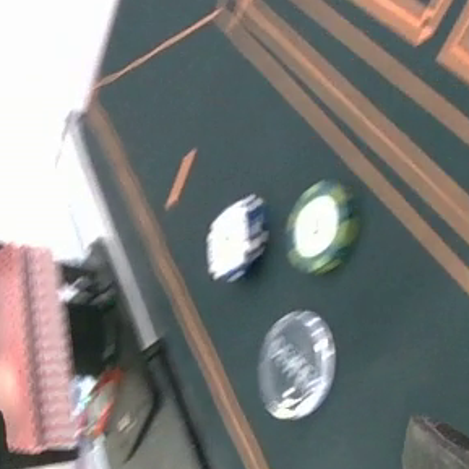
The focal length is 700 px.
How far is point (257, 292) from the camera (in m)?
0.379
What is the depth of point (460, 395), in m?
0.251
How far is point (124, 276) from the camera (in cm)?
55.9
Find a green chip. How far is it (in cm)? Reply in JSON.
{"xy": [320, 229], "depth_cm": 32.0}
